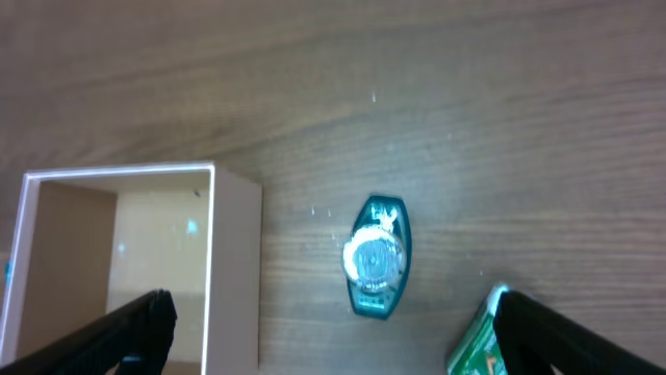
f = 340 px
The camera sees point (647, 186) at a depth of 29.3 cm.
The picture puts point (240, 50) at a depth of 39.7 cm.
Seen from the camera, point (569, 168) lies at a depth of 30.7 cm.
Point (148, 289) is at a depth of 36.8 cm.
